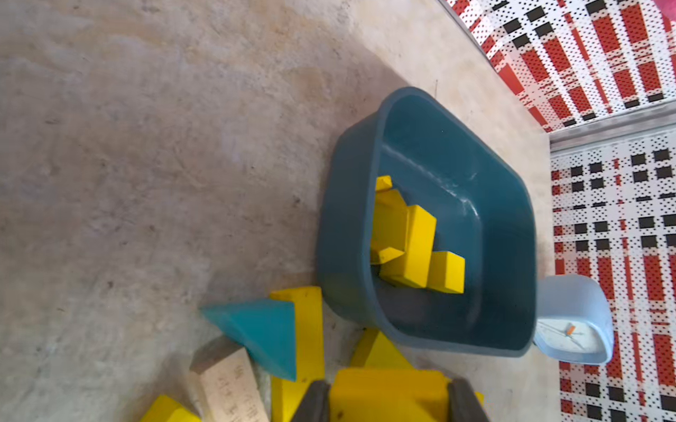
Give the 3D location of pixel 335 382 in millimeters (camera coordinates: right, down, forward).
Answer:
(0, 38, 87)

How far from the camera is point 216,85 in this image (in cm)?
22.5

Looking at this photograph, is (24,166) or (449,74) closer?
(24,166)

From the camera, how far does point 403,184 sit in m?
0.32

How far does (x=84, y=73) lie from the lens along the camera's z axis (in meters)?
0.18

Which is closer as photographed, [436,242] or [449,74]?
[436,242]

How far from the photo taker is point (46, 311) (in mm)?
169

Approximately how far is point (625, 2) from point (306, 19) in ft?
1.43

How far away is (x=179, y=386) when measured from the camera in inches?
7.70

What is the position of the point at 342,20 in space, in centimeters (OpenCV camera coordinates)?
(0.6, -15.3, 30.2)

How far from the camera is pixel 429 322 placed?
1.052ft

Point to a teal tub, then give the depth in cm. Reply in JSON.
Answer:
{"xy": [345, 191], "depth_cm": 22.9}

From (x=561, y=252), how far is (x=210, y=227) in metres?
0.67

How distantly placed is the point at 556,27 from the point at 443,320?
431mm

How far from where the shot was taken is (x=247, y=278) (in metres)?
0.22

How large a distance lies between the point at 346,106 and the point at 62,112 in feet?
0.59

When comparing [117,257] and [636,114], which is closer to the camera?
[117,257]

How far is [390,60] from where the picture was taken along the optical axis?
338mm
